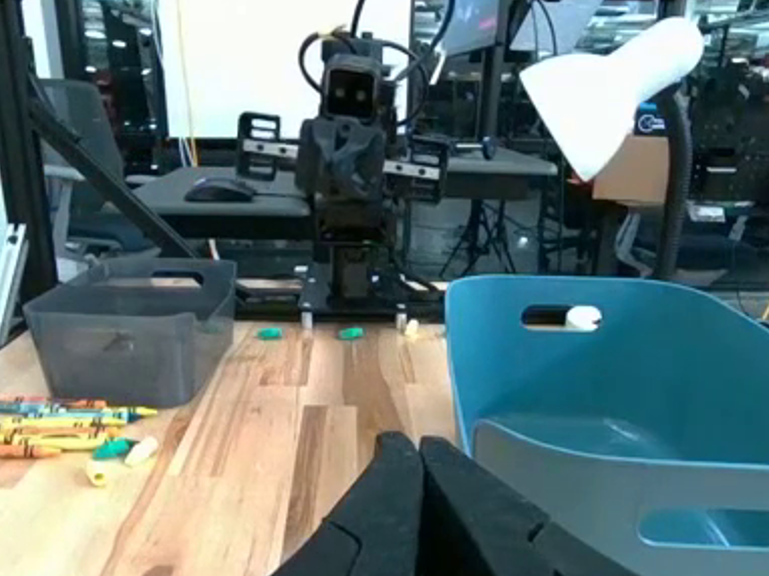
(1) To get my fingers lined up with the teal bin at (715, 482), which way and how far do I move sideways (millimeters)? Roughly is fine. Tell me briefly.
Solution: Best guess: 121 millimeters to the right.
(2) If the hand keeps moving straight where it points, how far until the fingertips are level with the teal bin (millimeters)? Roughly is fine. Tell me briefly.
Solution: Something like 114 millimeters.
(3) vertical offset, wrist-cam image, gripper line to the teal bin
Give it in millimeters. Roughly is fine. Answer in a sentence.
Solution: I'd say 74 millimeters down.
